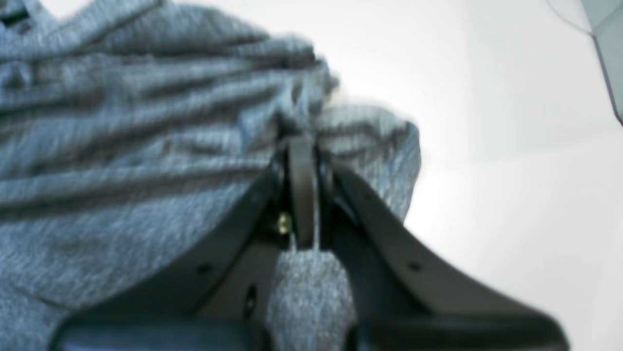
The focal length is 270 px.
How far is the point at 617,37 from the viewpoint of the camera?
0.789ft

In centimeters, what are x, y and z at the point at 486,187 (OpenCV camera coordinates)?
(13.3, 0.9, 20.3)

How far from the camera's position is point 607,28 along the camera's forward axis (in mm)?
248

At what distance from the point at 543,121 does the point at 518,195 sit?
0.07 meters

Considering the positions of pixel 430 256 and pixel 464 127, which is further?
pixel 464 127

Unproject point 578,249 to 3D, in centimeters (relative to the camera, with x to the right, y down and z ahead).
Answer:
(20.0, 5.6, 19.8)

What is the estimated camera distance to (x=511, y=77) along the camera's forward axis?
0.23 meters

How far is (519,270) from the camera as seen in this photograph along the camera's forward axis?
0.19 m

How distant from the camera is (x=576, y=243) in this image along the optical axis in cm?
19.9

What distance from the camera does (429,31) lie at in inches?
9.23

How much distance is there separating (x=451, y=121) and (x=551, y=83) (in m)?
0.11

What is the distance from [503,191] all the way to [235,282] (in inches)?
8.60

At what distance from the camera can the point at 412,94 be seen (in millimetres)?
217

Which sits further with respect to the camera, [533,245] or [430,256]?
[533,245]

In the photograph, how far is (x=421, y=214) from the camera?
0.19 m

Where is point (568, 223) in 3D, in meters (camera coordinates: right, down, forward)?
(0.197, 0.037, 0.203)

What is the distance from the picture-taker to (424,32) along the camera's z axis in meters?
0.23

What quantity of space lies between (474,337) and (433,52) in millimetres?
246

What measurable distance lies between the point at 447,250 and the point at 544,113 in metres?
0.15

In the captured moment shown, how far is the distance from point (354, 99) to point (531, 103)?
0.16m

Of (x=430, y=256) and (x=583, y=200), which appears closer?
(x=430, y=256)
